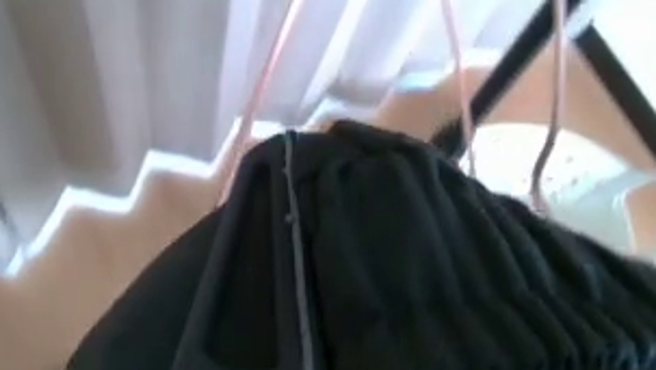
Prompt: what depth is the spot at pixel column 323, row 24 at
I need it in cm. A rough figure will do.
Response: 122

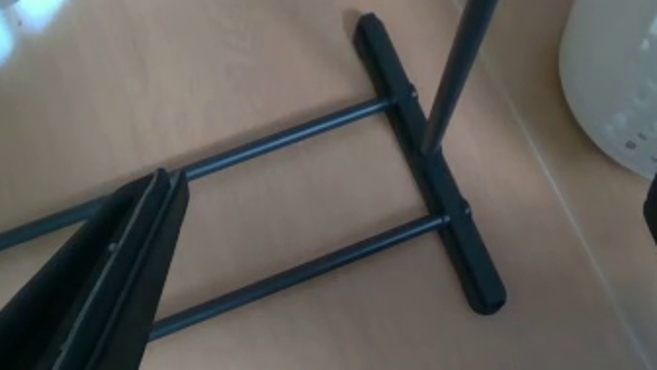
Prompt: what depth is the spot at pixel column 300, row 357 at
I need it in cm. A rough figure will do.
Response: 74

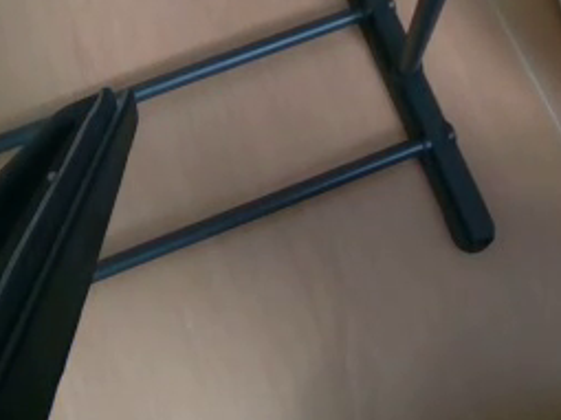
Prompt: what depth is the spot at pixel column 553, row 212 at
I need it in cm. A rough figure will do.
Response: 76

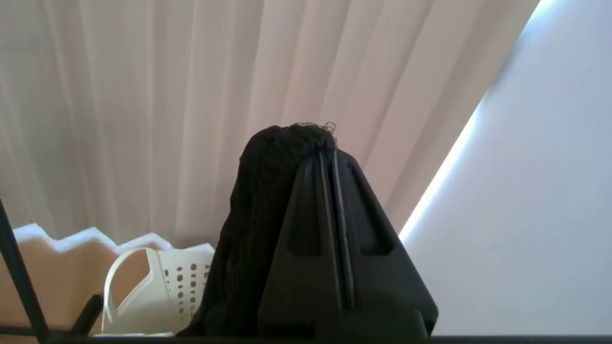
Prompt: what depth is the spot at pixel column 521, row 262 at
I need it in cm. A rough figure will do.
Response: 67

